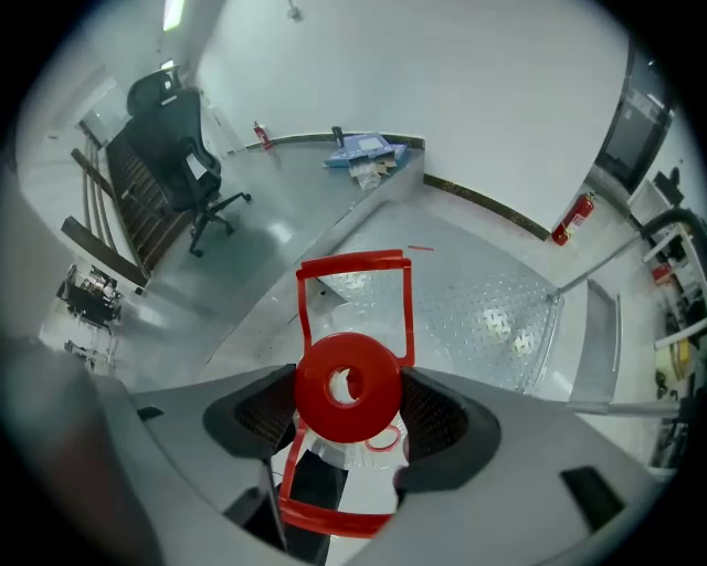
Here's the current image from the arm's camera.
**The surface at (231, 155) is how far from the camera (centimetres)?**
299.0 cm.

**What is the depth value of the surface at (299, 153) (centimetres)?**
145.7 cm.

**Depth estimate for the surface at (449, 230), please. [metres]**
0.743 m.

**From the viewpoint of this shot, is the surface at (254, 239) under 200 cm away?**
Yes.

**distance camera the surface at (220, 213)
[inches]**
48.8 in.

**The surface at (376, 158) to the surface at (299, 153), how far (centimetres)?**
113.9 cm.

